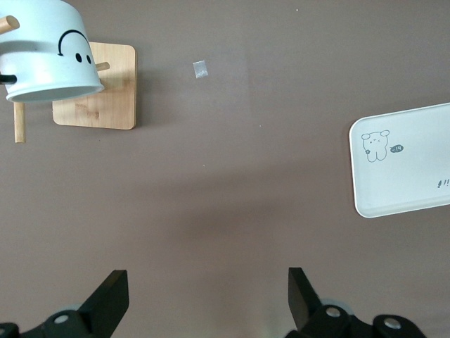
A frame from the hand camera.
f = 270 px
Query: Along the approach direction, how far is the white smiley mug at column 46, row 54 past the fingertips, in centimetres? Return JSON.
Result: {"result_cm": 11.0}
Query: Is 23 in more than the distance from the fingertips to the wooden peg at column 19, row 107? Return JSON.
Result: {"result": true}
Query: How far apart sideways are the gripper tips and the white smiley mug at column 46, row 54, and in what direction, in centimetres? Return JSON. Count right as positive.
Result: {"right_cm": -16.4}
